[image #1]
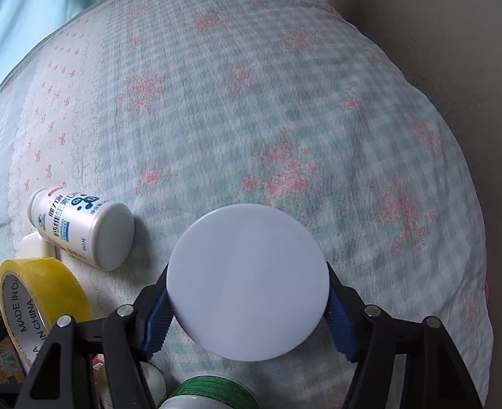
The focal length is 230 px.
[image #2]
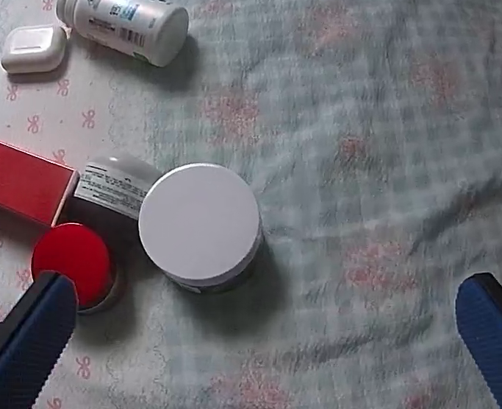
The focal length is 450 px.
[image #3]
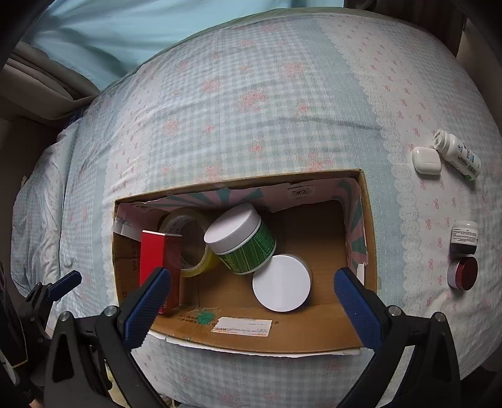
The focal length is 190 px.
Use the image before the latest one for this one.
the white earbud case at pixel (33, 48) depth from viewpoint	32.0 centimetres
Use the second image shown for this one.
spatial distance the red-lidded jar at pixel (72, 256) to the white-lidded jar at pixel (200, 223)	8.4 centimetres
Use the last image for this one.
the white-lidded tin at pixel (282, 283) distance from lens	20.7 centimetres
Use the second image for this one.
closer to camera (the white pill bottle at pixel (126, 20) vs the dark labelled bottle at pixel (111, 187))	the dark labelled bottle
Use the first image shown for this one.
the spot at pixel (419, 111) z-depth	17.4 centimetres
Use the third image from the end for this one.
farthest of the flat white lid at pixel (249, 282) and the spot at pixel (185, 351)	the spot at pixel (185, 351)
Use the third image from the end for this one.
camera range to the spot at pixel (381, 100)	17.3 centimetres
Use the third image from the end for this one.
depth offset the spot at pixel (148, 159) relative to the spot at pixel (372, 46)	-4.1 centimetres
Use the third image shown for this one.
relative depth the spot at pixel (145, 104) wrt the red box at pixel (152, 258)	16.6 centimetres
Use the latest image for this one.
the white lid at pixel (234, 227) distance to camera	19.6 centimetres
